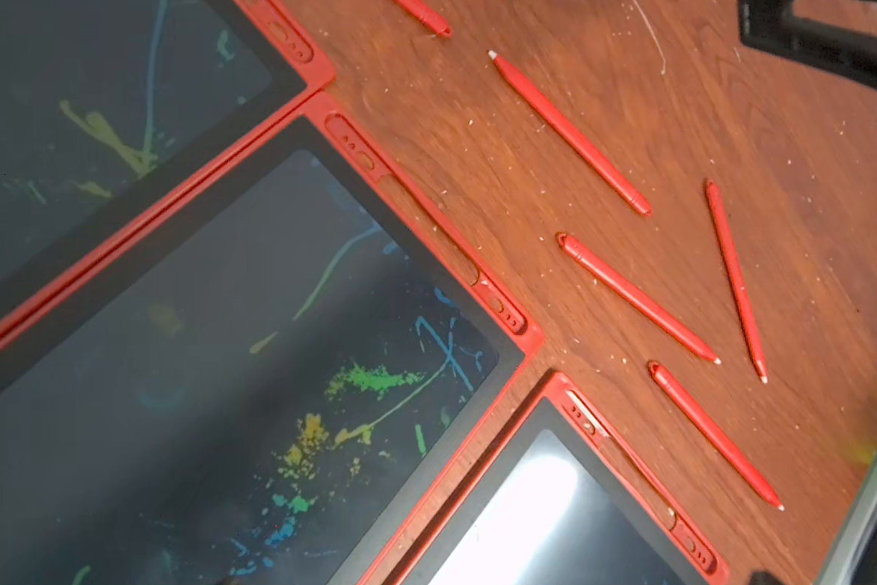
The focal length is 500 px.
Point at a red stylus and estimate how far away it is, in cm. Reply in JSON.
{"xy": [512, 74], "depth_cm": 25.2}
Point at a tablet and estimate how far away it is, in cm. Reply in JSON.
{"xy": [223, 417], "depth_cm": 18.3}
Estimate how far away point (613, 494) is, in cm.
24.2
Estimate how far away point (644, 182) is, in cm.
27.8
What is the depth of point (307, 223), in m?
0.203
